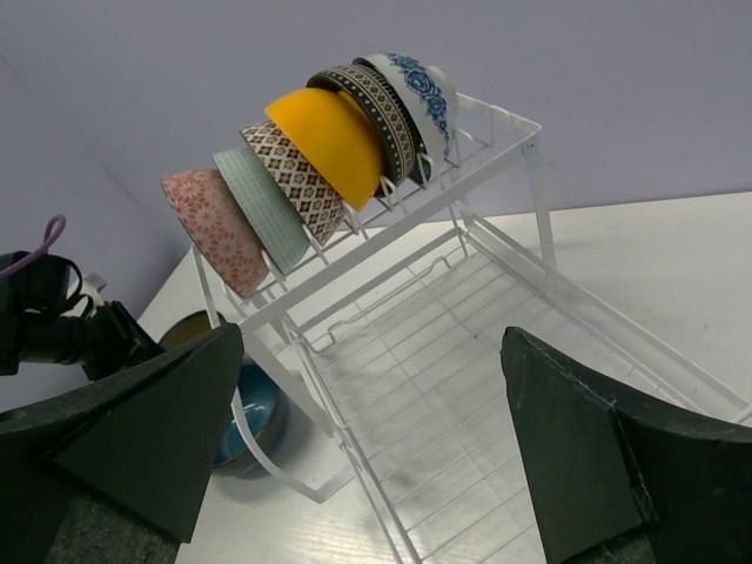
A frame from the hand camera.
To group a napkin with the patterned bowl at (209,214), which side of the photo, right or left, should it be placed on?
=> left
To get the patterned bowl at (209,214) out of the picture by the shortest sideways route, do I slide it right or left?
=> left
